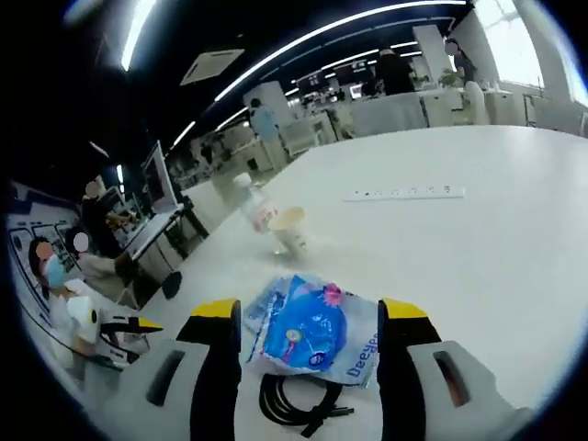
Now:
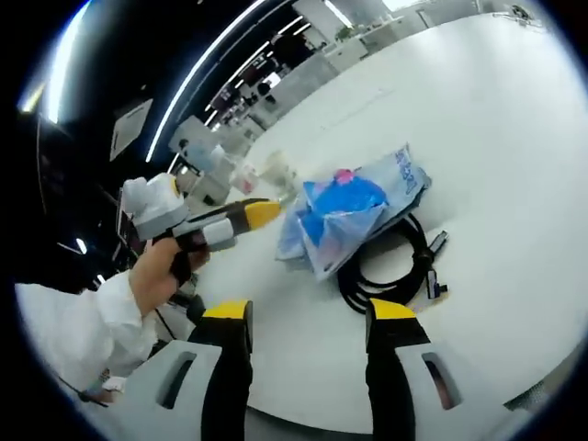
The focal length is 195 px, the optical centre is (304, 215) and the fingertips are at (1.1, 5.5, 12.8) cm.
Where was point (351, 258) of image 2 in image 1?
[278, 375]
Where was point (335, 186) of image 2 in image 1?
[319, 297]
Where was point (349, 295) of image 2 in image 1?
[266, 396]
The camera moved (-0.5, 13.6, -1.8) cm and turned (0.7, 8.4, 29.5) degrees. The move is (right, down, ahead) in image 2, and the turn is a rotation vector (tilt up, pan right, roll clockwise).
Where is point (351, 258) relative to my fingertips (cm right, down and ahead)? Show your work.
In image 1: (278, 375)
Lens distortion: too large to triangulate
Estimated depth ≈ 20.4 cm
Right of the camera ≈ 5.0 cm
Down from the camera ≈ 4.7 cm
From the fingertips = (right, down, depth) - fingertips = (5.0, 4.7, 20.4) - (1.1, 5.5, 12.8) = (3.9, -0.8, 7.6) cm
Would closing now pinch that exact spot? no
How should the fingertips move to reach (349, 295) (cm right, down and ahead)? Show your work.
In image 1: (266, 396)
Lens distortion: too large to triangulate
Estimated depth ≈ 18.1 cm
Right of the camera ≈ 4.5 cm
Down from the camera ≈ 8.1 cm
From the fingertips = (right, down, depth) - fingertips = (4.5, 8.1, 18.1) - (1.1, 5.5, 12.8) = (3.4, 2.6, 5.3) cm
Would closing now pinch that exact spot? no
